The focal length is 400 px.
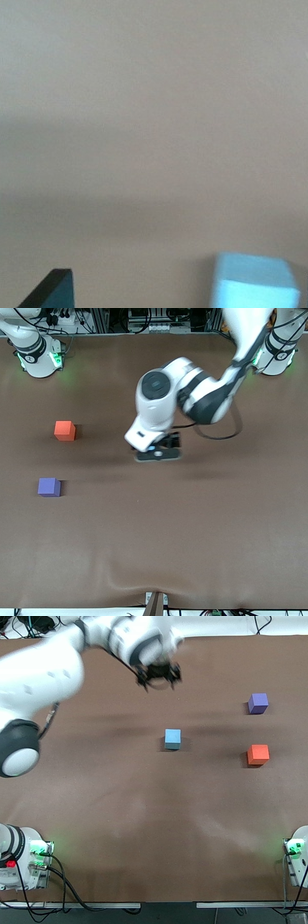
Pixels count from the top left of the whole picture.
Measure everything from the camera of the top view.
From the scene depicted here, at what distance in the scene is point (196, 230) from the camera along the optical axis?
365 mm

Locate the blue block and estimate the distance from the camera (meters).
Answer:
(255, 304), 0.313 meters

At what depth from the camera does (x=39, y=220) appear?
386mm

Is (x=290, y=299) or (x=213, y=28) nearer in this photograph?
(x=290, y=299)

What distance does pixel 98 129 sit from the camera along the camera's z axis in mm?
366

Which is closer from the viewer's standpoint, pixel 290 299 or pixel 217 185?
pixel 290 299

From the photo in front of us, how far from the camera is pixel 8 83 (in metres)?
0.373

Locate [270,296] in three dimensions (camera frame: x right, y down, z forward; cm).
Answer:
(9.3, 11.4, 31.0)

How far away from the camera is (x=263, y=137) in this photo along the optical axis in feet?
1.130

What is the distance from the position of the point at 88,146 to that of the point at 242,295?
0.184m

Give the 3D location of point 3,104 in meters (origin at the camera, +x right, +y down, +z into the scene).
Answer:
(-0.131, -0.044, 0.376)

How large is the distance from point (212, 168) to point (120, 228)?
0.332 feet

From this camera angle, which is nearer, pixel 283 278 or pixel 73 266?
pixel 283 278

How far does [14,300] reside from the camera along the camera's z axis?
39.9 cm

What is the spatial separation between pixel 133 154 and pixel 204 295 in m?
0.146

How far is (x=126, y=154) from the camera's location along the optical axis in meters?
0.365

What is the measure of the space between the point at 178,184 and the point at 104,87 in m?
0.108

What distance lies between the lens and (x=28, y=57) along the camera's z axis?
367 mm
